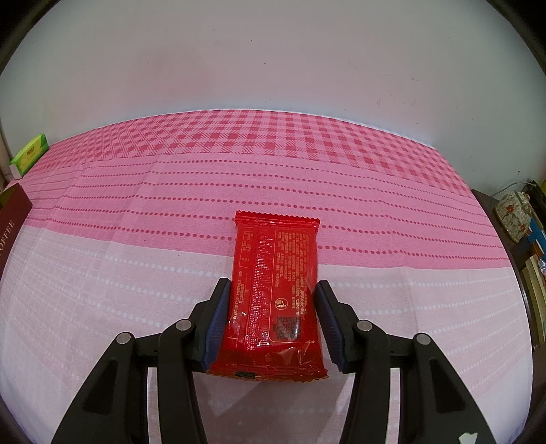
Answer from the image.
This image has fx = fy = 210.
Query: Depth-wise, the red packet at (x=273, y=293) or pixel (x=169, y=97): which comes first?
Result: Going with the red packet at (x=273, y=293).
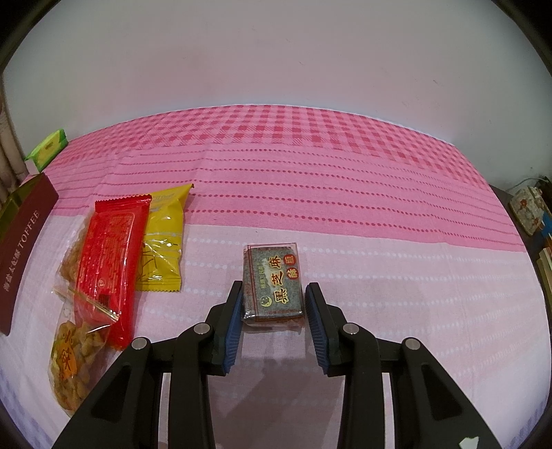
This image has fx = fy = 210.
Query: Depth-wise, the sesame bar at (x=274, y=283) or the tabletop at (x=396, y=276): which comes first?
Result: Going with the sesame bar.
